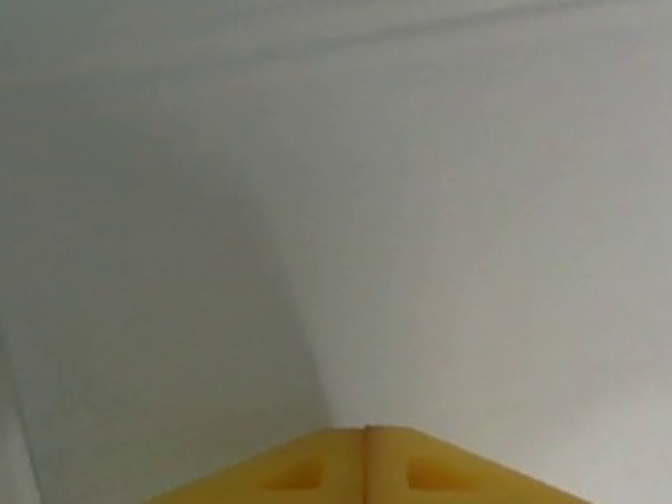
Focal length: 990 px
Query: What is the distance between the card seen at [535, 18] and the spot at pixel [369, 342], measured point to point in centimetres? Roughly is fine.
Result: 4
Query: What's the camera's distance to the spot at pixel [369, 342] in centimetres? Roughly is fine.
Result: 10
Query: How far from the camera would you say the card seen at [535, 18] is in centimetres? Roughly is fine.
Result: 10
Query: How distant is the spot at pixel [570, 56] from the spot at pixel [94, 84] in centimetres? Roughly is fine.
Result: 5
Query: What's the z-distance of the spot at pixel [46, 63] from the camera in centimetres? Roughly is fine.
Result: 9
